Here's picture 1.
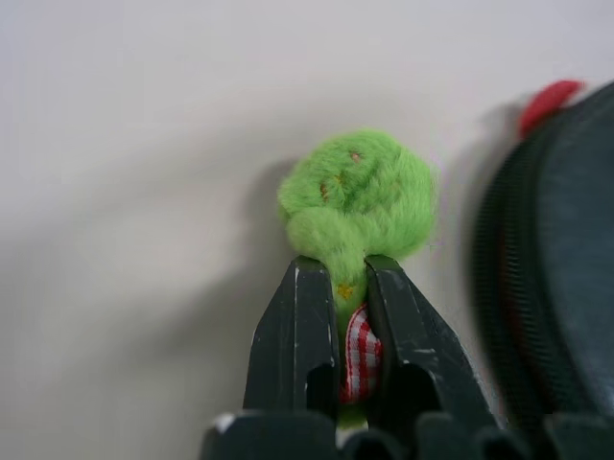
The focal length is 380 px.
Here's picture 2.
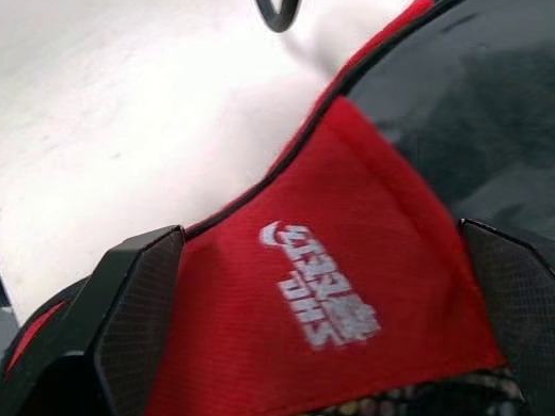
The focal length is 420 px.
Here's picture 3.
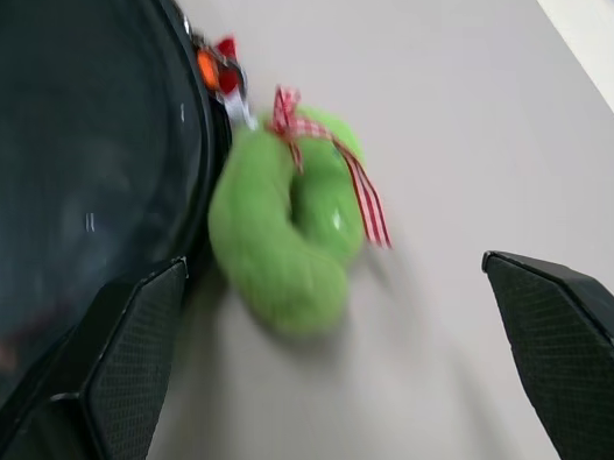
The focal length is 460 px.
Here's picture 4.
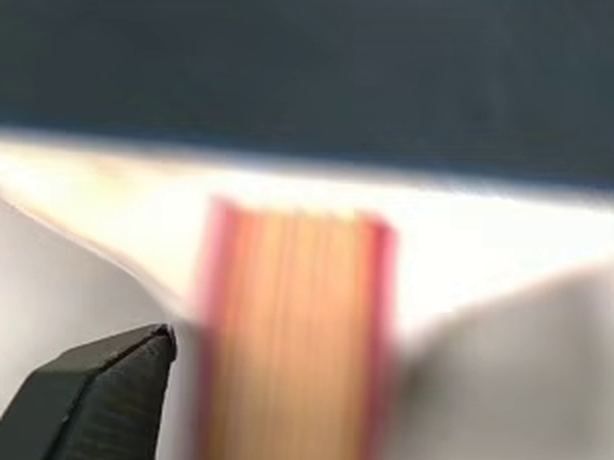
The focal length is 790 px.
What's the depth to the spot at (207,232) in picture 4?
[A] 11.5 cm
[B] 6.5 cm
A
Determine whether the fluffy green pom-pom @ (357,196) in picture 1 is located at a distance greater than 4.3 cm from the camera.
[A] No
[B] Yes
B
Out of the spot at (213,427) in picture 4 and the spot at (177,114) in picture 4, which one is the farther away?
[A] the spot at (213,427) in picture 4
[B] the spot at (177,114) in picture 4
B
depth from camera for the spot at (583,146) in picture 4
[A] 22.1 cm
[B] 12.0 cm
B
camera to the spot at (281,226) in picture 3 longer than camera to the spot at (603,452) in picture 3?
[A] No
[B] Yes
B
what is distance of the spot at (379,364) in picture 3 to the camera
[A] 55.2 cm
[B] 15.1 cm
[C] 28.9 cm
B
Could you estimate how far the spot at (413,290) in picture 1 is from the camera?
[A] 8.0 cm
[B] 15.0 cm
A
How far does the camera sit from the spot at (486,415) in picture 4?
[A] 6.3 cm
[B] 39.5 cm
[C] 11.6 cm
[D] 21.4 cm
C
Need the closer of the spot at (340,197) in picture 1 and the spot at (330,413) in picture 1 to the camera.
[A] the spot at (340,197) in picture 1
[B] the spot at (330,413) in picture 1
B
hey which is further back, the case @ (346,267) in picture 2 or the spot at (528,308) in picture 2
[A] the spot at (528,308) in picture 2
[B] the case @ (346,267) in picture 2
B
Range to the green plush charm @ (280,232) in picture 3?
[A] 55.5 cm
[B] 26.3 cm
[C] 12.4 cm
C
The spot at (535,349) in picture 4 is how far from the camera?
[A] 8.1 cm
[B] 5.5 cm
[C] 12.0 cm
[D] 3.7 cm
C
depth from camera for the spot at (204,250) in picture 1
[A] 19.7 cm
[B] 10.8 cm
B
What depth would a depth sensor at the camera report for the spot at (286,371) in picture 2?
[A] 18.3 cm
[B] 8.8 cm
B
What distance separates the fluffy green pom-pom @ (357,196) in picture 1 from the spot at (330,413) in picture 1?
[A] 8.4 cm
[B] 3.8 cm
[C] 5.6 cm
C
